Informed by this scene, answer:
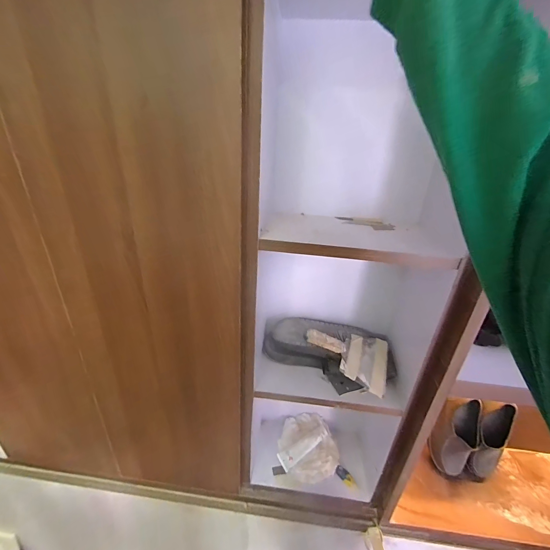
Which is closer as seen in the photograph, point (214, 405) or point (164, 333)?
point (164, 333)

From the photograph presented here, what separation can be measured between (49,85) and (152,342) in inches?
17.05

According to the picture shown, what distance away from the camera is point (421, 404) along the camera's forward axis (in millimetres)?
537

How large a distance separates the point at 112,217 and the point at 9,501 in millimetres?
1185

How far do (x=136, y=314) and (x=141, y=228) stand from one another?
6.98 inches

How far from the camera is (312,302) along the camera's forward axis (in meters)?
0.726

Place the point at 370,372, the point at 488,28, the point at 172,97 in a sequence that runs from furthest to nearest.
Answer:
1. the point at 370,372
2. the point at 172,97
3. the point at 488,28

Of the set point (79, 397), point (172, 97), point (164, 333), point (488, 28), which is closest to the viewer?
point (488, 28)

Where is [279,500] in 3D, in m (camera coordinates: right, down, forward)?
(0.012, 0.632, 0.762)

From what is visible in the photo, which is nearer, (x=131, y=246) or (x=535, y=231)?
(x=535, y=231)

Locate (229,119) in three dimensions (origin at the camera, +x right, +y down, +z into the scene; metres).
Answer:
(-0.059, -0.203, 0.354)

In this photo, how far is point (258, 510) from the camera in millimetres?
752

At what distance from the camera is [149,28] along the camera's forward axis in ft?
1.069

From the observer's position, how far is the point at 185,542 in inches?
36.15

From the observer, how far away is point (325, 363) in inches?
25.06

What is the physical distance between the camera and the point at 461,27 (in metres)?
0.184

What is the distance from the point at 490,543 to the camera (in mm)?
690

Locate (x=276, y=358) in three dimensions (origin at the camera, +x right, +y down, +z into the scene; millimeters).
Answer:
(3, 210, 683)

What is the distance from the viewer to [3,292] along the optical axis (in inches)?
21.09

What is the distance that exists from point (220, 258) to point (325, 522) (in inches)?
31.81

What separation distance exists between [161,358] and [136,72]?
1.587 feet

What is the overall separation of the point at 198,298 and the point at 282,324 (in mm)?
279

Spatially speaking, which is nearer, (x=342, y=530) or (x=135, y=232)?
(x=135, y=232)
